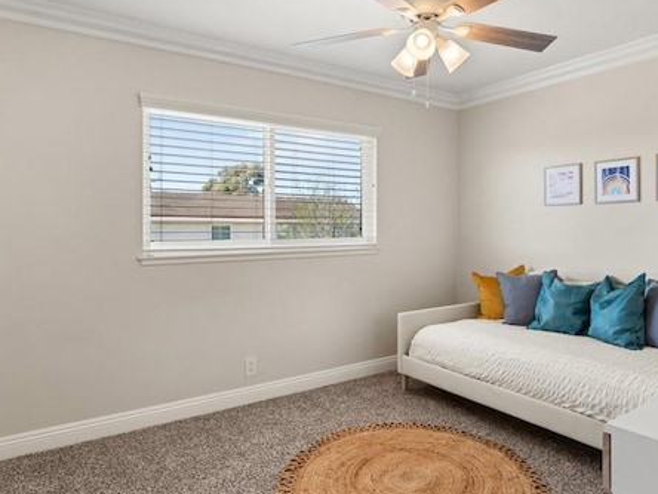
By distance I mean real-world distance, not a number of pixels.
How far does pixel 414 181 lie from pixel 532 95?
48.0 inches

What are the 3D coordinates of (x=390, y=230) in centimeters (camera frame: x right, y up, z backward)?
(54, 14, -422)

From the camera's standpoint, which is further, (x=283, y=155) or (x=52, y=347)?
(x=283, y=155)

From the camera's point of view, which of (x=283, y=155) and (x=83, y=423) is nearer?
(x=83, y=423)

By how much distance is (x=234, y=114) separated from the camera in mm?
3469

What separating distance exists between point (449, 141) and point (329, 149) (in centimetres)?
129

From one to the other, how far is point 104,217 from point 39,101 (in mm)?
725

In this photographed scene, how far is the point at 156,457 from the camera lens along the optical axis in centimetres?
281

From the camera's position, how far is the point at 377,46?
11.0 feet

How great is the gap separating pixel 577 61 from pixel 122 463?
394 centimetres

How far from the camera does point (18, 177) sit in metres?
2.84

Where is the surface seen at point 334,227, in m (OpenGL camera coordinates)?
(0.05, 0.16, -4.04)

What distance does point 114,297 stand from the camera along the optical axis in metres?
3.13

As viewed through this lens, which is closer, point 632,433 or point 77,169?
point 632,433

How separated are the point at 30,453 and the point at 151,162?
5.86 ft

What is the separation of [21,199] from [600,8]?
11.2 feet

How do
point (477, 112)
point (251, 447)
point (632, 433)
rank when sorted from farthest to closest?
point (477, 112) → point (251, 447) → point (632, 433)

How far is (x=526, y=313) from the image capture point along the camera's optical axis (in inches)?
139

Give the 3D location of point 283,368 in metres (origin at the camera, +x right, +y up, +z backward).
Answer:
(-0.33, -0.90, -3.75)

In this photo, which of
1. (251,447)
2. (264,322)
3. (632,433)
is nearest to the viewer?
(632,433)

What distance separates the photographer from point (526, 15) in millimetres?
2740

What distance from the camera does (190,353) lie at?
3382 millimetres

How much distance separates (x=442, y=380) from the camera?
3341 millimetres
